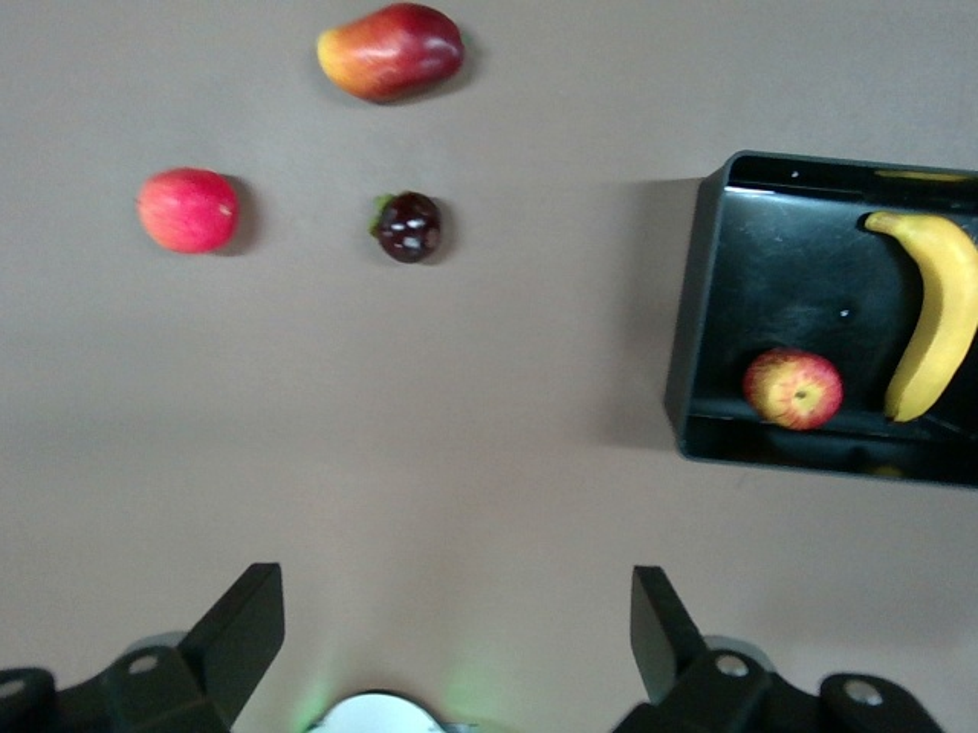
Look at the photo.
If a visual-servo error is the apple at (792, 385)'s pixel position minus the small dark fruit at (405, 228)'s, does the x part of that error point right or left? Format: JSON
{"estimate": "right"}

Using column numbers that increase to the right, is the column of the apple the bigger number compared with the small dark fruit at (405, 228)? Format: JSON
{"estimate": "yes"}

